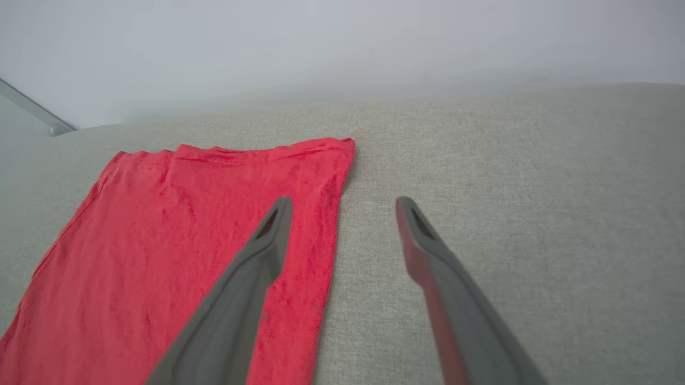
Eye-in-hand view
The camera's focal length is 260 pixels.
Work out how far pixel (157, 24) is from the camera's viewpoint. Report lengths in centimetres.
43.6 centimetres
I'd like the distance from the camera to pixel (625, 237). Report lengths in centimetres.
17.6 centimetres
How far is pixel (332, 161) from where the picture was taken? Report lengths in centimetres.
25.3 centimetres
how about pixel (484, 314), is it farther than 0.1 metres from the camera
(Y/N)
N
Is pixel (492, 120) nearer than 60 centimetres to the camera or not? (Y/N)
Y
